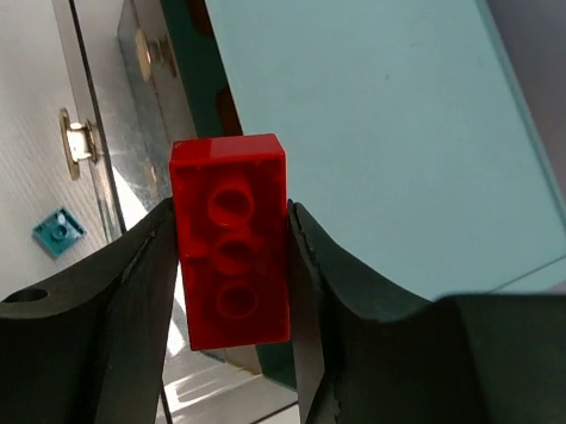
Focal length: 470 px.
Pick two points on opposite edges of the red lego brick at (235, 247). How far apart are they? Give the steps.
True size ≈ 6.2 cm
Edge pixels: (225, 137), (245, 344)
Size in the image = √((245 - 225)² + (344 - 137)²) = 208 px
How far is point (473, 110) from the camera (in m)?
0.33
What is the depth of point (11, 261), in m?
0.40
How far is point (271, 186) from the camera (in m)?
0.13
